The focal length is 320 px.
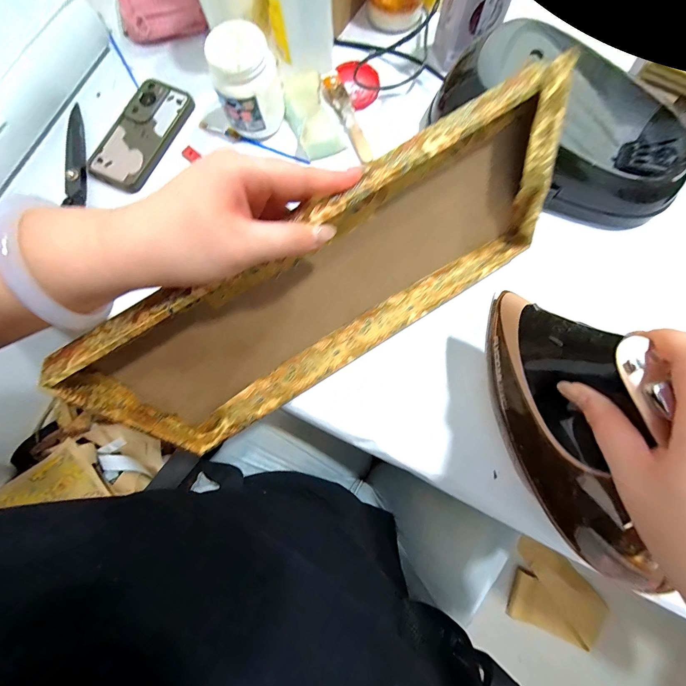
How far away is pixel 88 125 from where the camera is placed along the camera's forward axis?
455mm

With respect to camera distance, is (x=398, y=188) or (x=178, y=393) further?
(x=178, y=393)

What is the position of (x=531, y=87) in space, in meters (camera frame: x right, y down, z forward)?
(0.136, -0.185, 0.230)

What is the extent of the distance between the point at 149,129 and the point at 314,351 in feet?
1.280

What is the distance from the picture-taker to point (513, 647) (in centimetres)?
89.2

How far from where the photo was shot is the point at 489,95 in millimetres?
240

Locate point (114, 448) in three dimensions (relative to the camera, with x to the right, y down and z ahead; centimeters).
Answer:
(-49.7, 22.9, 68.5)

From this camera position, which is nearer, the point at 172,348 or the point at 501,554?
the point at 172,348

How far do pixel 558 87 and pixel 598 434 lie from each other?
0.249 metres

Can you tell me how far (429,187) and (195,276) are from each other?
20.5 cm

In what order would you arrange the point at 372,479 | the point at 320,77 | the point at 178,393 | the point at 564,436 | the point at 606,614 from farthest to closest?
the point at 606,614
the point at 372,479
the point at 320,77
the point at 178,393
the point at 564,436

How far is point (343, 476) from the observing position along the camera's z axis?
49.8cm

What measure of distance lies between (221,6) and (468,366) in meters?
0.511

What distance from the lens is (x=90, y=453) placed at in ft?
2.210

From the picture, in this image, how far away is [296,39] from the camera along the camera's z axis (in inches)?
15.98

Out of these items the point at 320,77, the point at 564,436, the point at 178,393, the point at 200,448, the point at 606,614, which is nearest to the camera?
the point at 564,436

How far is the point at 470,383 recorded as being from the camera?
0.358 m

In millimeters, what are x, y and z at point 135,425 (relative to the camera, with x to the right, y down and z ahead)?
(-181, 72, 275)

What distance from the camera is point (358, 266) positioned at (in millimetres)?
297

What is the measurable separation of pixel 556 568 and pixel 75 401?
4.085 feet

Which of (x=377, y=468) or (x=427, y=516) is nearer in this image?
(x=427, y=516)

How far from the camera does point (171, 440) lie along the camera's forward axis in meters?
0.308
